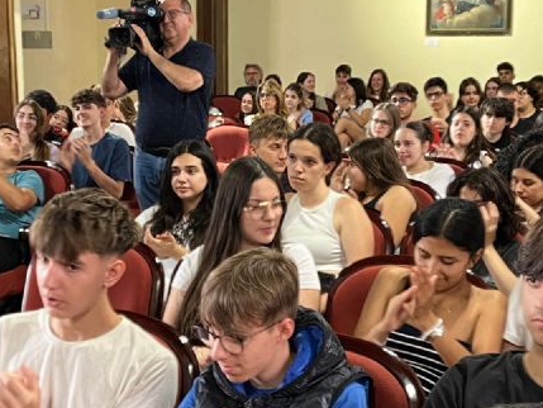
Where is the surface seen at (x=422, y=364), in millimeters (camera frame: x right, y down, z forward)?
(390, 415, 2519)

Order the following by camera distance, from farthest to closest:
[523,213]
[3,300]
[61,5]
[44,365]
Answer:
[61,5] → [3,300] → [523,213] → [44,365]

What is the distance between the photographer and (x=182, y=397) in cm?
210

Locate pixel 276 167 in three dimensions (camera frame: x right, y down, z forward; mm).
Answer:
(25, -184, 4960)

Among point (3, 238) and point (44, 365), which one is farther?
point (3, 238)

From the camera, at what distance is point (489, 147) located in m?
6.09

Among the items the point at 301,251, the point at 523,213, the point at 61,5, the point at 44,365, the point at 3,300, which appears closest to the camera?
the point at 44,365

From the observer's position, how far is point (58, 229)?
2024 millimetres

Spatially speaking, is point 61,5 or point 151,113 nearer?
point 151,113

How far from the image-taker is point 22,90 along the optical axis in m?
8.67

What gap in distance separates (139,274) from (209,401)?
4.53 ft

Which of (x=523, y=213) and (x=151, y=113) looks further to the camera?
(x=151, y=113)

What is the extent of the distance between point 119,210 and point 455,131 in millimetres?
4081

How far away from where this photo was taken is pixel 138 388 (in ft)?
6.65

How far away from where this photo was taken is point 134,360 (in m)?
2.05

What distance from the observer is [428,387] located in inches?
97.9

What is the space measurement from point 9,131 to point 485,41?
8.58 metres

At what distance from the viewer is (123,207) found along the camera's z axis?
2.17 meters

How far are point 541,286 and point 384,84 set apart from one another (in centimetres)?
1031

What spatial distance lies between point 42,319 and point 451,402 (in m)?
0.91

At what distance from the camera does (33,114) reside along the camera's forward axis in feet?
18.9

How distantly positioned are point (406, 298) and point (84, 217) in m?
0.86

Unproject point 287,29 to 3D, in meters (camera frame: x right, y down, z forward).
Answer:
(0.22, -2.30, 12.87)
